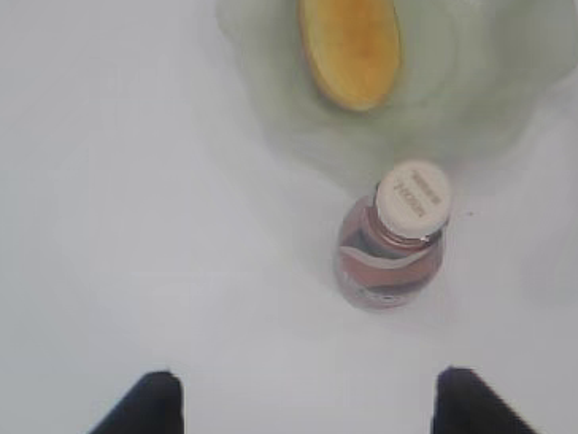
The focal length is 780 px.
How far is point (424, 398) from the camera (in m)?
0.469
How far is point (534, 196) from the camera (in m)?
0.500
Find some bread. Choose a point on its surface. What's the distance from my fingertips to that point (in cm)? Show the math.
Where the fingertips would meet: at (308, 425), depth ≈ 12.0 cm
Bread: at (346, 7), depth ≈ 46.3 cm
Ahead = object depth − fingertip depth = 46.3 − 12.0 = 34.3 cm
Right of the fingertips ≈ 2.9 cm
Down from the fingertips ≈ -15.7 cm
Distance = √(ahead² + right² + down²) = √(34.3² + 2.9² + (-15.7)²) = 37.8 cm
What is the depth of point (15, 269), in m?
0.491
